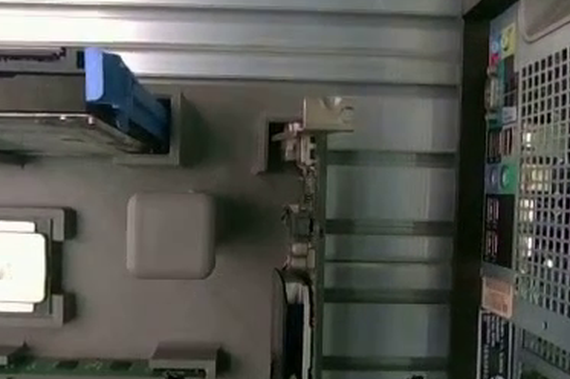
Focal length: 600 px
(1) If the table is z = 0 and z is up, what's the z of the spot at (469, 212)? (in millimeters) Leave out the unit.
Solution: 17
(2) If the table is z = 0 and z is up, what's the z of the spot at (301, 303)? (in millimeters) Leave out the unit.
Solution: 81
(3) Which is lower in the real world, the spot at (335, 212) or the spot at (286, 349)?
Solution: spot at (335, 212)
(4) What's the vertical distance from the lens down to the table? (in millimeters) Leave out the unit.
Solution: 346
